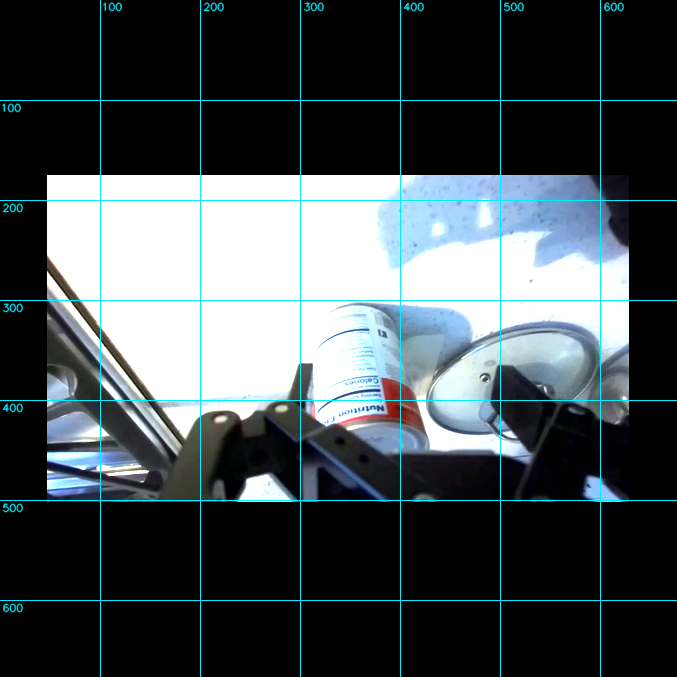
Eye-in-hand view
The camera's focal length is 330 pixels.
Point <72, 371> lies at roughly 0.25 m from the camera.
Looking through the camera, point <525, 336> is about 0.30 m away.
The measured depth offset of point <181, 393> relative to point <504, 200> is 0.12 m.
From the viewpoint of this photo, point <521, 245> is 0.24 m away.
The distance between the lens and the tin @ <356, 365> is 0.22 m.
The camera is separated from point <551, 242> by 0.24 m.
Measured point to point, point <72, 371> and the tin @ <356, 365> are 0.22 m apart.
